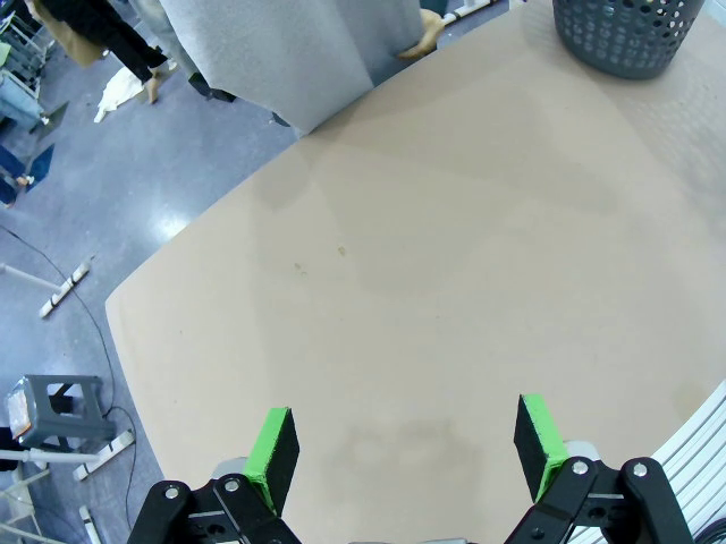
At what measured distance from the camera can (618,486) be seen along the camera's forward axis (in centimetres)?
7.8

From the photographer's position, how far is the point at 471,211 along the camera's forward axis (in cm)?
45.0

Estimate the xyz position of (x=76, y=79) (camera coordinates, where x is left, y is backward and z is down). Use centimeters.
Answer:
(233.9, -249.1, -161.7)

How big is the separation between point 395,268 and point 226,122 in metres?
1.636

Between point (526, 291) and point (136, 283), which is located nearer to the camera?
point (526, 291)

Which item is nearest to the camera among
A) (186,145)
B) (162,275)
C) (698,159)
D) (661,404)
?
(661,404)

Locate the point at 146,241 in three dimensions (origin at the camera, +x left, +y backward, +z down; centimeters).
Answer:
(97.7, -168.3, -16.0)

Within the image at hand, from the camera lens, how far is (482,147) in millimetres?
470

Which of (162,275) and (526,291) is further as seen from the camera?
(162,275)

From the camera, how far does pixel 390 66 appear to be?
1.820ft

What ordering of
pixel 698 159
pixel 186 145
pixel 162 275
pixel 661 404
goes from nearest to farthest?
pixel 661 404, pixel 698 159, pixel 162 275, pixel 186 145

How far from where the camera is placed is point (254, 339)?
475mm

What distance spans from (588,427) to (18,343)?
2.718 metres

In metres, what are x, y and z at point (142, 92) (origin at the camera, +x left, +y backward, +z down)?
(1.341, -2.074, -1.128)

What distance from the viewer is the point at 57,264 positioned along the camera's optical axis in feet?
6.092

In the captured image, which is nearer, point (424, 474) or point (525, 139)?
point (424, 474)

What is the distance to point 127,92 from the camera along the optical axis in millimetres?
2081

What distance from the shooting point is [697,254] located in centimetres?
36.2

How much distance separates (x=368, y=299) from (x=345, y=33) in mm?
332

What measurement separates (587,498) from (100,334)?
200.6 cm

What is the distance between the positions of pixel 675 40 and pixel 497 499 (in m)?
0.596

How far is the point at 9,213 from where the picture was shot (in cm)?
223.8

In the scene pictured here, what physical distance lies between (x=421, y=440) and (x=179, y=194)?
1673 mm
